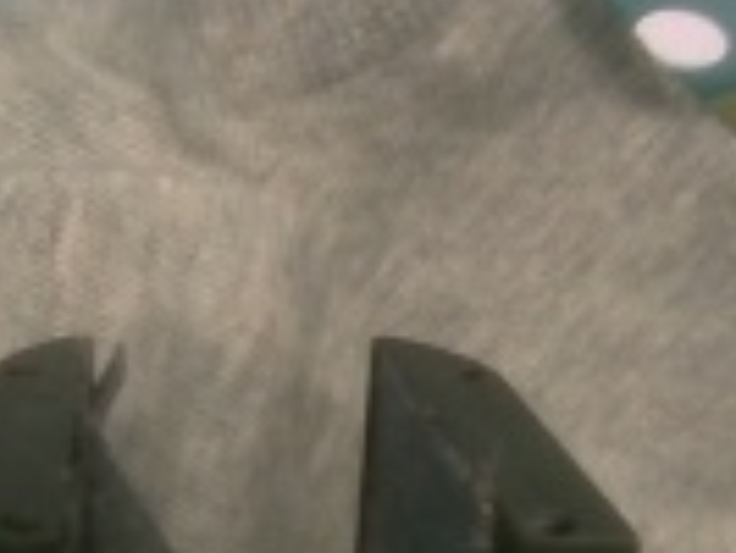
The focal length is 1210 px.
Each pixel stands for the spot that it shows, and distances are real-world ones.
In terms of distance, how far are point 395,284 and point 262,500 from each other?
2.8 cm

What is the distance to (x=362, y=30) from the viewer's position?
11.4 centimetres

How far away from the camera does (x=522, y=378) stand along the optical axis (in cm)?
12.7

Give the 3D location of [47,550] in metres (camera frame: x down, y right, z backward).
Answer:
(0.016, -0.019, -0.069)

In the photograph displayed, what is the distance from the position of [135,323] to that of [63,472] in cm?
3.4

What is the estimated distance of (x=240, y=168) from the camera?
0.379 feet

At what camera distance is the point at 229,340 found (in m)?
0.11

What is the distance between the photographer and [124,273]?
109mm

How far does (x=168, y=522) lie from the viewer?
0.09 m

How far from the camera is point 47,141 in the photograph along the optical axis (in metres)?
0.11

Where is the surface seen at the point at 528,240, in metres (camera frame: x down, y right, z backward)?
(-0.003, 0.015, -0.127)

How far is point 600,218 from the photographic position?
0.419ft

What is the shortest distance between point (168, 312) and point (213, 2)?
0.03 meters

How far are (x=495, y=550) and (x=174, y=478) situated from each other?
3.3cm

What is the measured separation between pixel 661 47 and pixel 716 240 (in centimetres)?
2.0

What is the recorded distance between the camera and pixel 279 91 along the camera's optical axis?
115 mm

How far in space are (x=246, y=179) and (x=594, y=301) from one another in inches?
1.50

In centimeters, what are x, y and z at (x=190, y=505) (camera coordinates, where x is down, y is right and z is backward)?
(1.9, -1.5, -9.7)
